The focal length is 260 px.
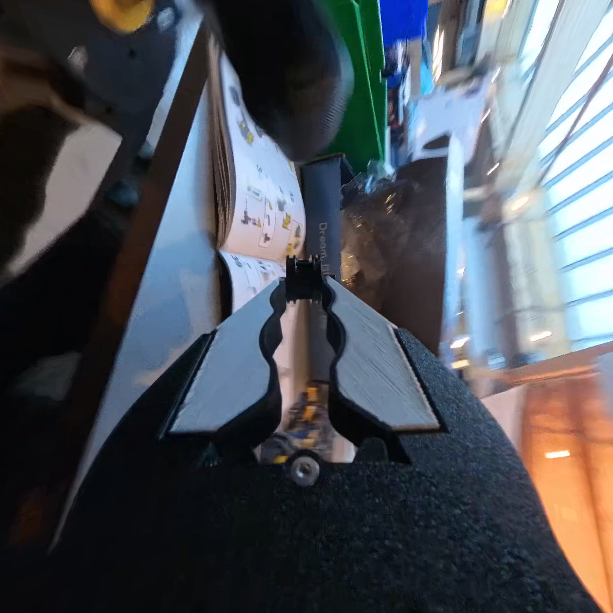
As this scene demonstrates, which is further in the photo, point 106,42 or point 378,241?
point 378,241

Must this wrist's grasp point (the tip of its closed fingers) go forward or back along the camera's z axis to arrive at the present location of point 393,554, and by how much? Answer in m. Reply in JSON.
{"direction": "back", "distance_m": 0.111}

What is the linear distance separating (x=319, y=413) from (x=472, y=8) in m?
7.83

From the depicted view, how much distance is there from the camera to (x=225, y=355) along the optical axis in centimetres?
8.5

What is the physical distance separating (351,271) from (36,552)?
356 mm

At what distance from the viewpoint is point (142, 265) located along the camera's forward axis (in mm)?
152

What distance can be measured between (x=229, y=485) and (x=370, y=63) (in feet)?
2.06

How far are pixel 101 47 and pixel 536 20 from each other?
8.48 m

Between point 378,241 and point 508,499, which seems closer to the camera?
point 508,499

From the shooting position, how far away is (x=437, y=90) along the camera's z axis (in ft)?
7.66

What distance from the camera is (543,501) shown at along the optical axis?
15.343 feet

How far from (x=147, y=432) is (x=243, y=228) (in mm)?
178

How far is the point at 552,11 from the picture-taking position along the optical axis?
4.68 m

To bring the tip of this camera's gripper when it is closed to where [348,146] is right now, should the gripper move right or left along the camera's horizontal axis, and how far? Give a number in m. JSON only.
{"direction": "right", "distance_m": 0.064}

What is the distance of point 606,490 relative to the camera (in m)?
3.66

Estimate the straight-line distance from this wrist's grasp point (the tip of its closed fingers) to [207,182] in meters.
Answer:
0.12

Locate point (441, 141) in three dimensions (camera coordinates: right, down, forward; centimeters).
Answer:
(16.5, -20.2, 31.5)

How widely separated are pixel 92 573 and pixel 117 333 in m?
0.13

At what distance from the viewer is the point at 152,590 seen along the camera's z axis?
3.8 cm

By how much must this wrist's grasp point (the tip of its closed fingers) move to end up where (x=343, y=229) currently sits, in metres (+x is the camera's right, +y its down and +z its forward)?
(0.058, -0.107, 0.250)

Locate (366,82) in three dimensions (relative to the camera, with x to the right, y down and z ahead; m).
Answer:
(0.065, -0.243, 0.280)

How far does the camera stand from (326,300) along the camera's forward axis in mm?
132

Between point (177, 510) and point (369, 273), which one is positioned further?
point (369, 273)

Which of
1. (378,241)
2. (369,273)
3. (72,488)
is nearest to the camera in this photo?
(72,488)

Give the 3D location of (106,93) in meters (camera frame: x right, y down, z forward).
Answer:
(-0.079, -0.085, 0.102)

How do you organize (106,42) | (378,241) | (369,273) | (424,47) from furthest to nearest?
(424,47), (369,273), (378,241), (106,42)

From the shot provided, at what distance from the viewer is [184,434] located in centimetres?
6.2
